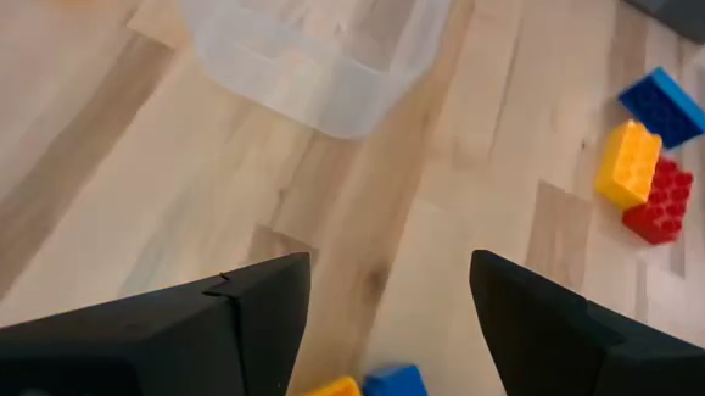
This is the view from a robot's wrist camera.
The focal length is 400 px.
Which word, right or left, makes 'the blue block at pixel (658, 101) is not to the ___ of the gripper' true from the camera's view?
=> Left.
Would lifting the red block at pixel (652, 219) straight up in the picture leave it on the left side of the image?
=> No.
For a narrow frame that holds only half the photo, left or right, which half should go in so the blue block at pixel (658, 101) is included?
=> Right.
